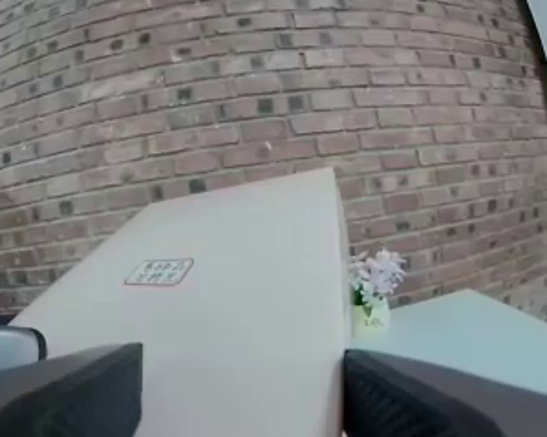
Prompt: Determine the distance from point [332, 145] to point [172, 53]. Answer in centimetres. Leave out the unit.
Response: 47.0

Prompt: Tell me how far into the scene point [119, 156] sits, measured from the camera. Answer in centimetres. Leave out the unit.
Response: 61.6

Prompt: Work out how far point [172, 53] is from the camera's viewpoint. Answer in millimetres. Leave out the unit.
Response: 611

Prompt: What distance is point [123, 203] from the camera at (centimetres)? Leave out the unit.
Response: 62.8

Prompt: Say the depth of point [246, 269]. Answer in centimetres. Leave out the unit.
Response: 12.3

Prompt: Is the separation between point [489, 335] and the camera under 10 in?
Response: No

